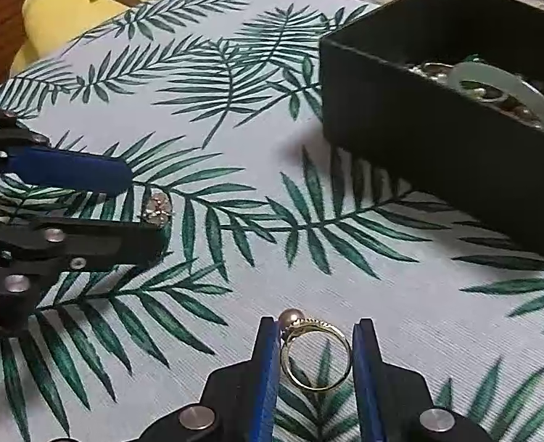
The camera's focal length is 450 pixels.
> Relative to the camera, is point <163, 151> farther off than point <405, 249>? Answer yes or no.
yes
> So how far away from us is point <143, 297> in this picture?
17.2 cm
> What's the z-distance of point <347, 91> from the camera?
18.9 cm
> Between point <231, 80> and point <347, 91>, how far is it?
10.5 cm
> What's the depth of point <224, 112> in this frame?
24.8 cm
